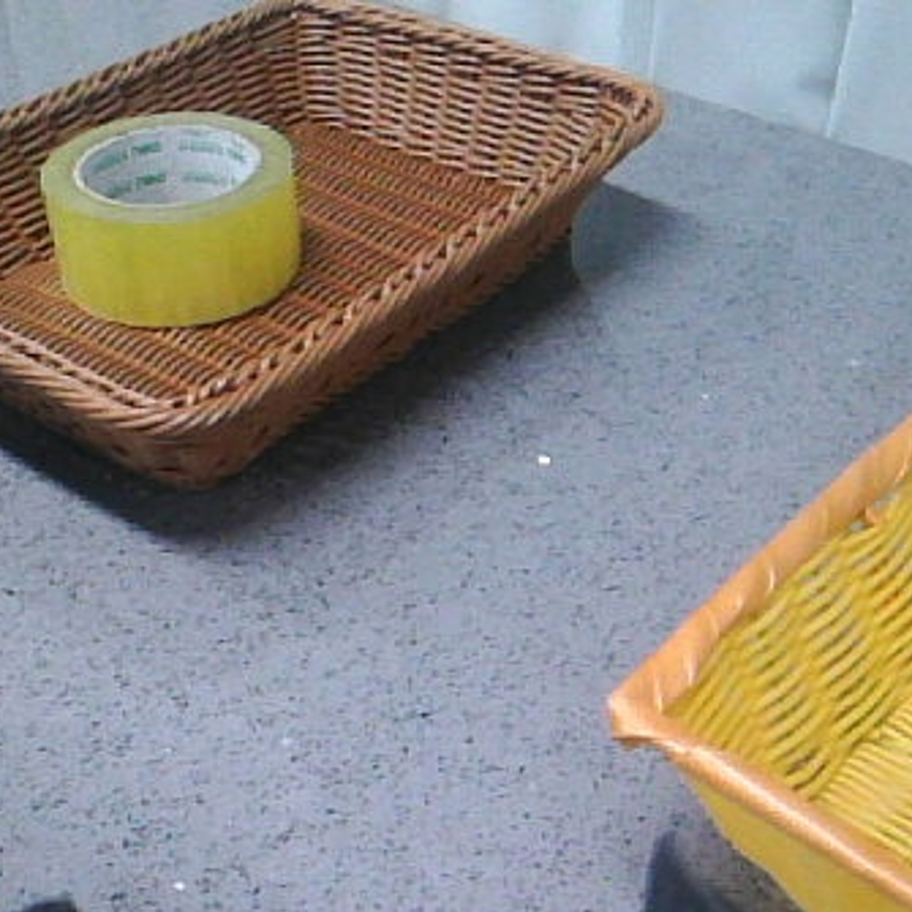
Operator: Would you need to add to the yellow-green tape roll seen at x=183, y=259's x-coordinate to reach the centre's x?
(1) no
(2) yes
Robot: (2) yes
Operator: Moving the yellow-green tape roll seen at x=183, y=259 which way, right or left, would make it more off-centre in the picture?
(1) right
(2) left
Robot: (2) left
